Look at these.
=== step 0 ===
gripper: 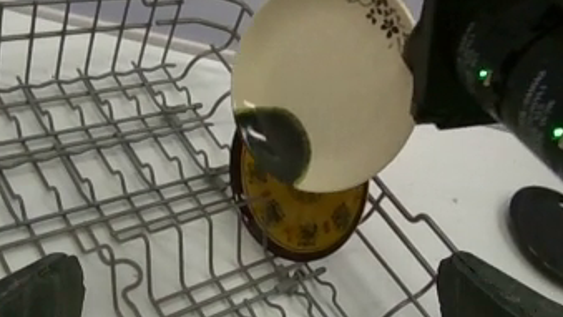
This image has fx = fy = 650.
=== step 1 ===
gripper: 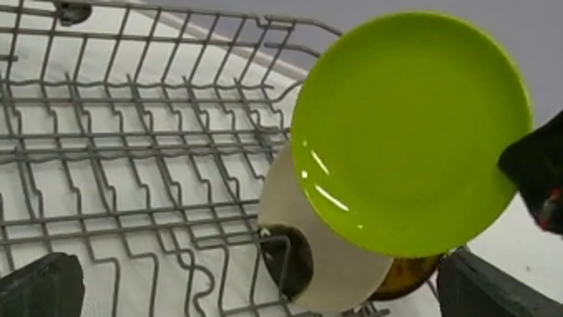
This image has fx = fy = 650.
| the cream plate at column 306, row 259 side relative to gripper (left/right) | right |
